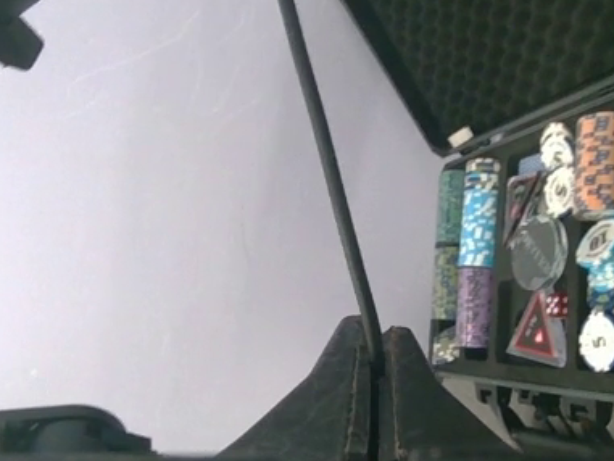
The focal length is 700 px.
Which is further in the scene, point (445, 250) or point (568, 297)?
point (445, 250)

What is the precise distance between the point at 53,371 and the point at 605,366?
53.0 centimetres

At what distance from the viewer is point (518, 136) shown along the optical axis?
0.567m

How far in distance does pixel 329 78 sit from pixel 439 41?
0.435 ft

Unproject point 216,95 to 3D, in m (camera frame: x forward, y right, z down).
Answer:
(0.693, -0.084, -0.129)

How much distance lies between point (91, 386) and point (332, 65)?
0.408 meters

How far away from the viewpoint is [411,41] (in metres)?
0.656

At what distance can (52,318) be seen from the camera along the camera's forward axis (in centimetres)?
70.6

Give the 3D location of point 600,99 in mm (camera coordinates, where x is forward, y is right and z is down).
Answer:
(469, 205, -92)

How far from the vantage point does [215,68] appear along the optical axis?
0.687m

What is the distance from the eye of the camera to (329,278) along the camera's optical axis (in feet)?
2.536

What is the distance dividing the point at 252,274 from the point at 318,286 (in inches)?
2.94

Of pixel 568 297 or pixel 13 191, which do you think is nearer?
pixel 568 297

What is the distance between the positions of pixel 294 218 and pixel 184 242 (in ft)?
0.376

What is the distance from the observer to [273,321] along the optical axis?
0.768m

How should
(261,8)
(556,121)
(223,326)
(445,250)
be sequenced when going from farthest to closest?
(223,326) > (261,8) > (445,250) > (556,121)

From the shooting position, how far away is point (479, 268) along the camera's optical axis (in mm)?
582

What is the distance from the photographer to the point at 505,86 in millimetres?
582

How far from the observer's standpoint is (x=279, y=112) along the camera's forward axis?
71.2cm

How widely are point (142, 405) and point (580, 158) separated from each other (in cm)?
51.8

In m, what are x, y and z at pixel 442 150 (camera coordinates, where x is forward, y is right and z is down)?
(0.680, 0.135, -0.078)

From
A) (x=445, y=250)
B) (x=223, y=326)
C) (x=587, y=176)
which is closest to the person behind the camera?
(x=587, y=176)
